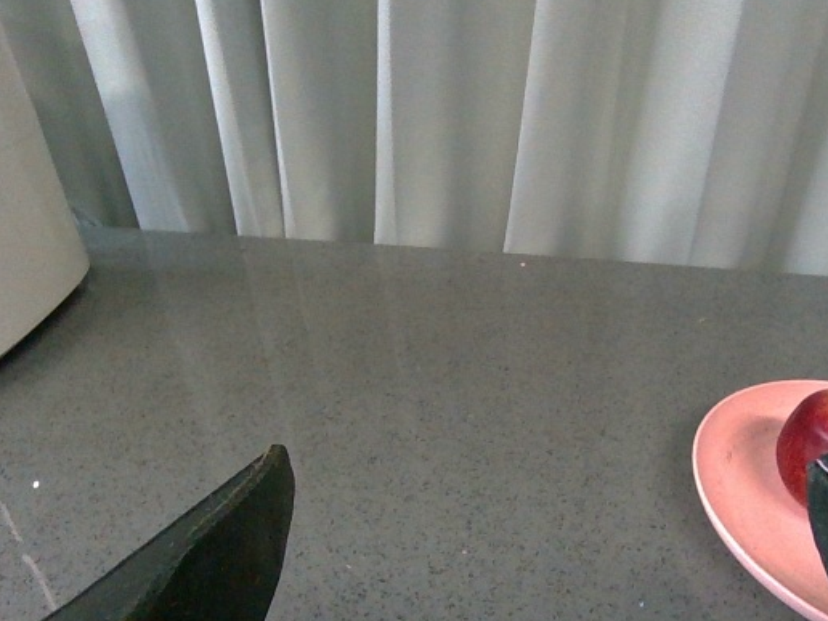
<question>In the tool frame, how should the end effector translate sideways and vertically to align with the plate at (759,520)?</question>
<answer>right 16.4 centimeters, down 23.0 centimeters</answer>
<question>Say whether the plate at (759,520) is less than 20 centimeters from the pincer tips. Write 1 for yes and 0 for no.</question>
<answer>0</answer>
